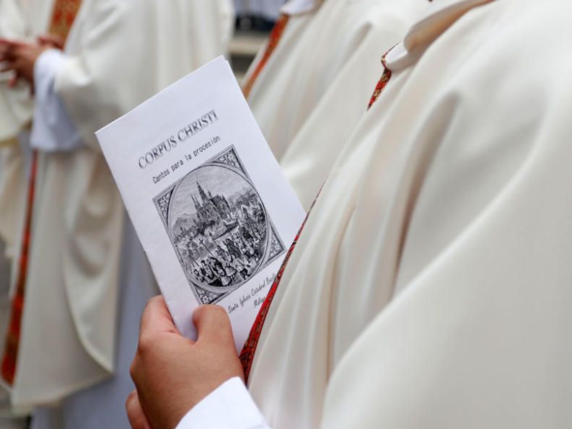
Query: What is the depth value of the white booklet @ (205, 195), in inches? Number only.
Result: 42.7
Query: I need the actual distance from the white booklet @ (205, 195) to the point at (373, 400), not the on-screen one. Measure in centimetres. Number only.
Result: 30.7
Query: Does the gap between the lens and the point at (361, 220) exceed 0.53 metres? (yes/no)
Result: yes
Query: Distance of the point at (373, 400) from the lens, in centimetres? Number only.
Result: 82.7
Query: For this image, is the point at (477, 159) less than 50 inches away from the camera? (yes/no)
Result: yes
